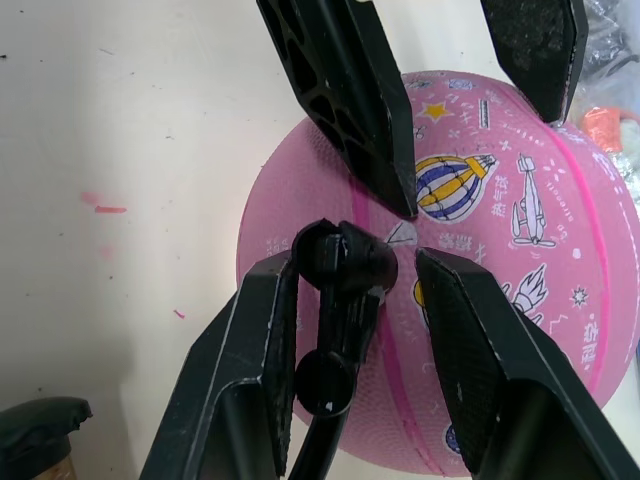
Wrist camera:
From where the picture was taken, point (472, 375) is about 67 millimetres away.
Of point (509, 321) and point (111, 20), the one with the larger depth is point (111, 20).
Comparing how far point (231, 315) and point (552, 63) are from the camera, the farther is point (552, 63).
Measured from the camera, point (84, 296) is 200 millimetres away.
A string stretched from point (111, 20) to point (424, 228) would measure 253 millimetres.
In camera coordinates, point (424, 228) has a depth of 112 millimetres.
